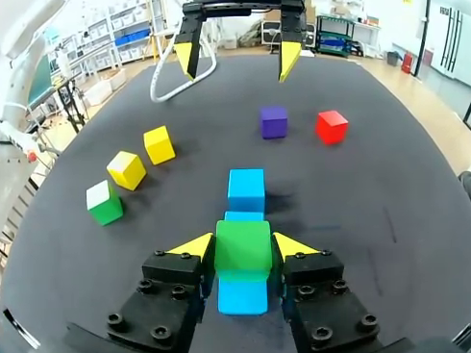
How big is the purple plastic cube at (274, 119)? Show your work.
True size ≈ 3.9 cm
Edges: (274, 107), (274, 138)
Size in pixels = 138 - 107 = 31 px
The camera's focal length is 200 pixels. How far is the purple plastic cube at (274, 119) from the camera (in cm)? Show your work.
Distance from the camera = focal length × true size / size in pixels = 200 × 3.9 / 31 = 25.2 cm
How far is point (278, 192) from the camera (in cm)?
19.8
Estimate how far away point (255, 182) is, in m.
0.169
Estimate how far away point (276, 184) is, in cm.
20.6
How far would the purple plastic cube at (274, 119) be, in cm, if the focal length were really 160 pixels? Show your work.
Distance from the camera = focal length × true size / size in pixels = 160 × 3.9 / 31 = 20.1 cm
